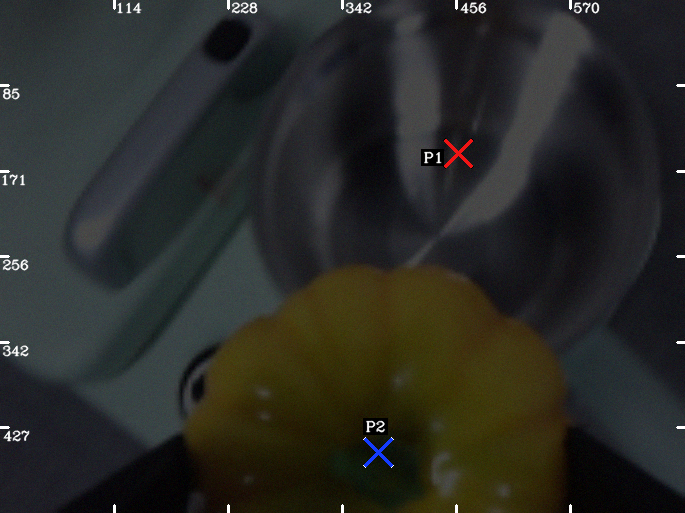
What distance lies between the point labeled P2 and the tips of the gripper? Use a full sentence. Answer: The point labeled P2 lies roughly 18 millimetres from the fingertips.
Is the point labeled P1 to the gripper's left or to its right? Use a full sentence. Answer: To line up with the point labeled P1, the gripper must shift right.
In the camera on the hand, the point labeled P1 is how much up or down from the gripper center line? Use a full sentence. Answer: The gripper's vertical error to the point labeled P1, expressed in its own frame, is 20 millimetres up.
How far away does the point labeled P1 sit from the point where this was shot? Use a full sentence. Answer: The picture puts the point labeled P1 at a depth of 327 millimetres.
